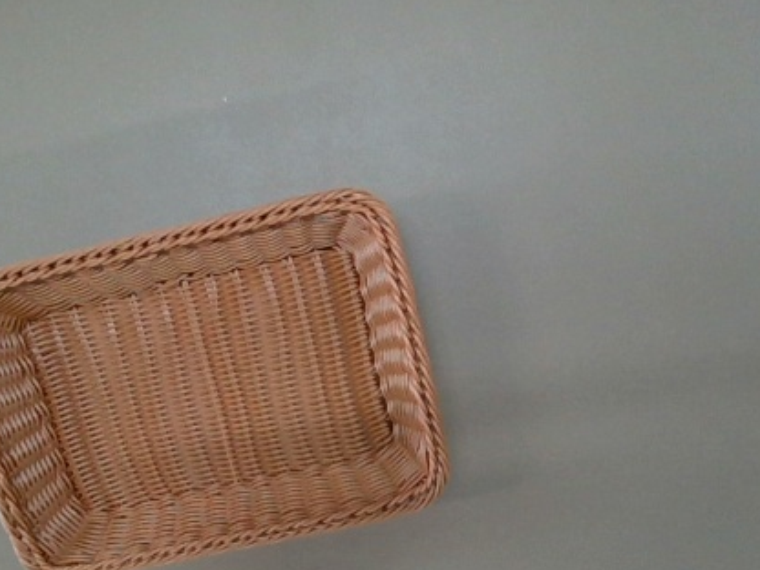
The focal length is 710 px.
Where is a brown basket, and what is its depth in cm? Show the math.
Pixel: (207, 386)
Edges: (158, 233), (233, 548)
Size in the image = √((233 − 158)² + (548 − 233)²) = 324 px
Real size ≈ 24.3 cm
Depth = focal length × real size / size in the image = 710 × 24.3 / 324 = 53.2 cm
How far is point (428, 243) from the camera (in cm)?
56.4
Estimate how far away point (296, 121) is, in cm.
54.9
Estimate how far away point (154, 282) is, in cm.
55.7
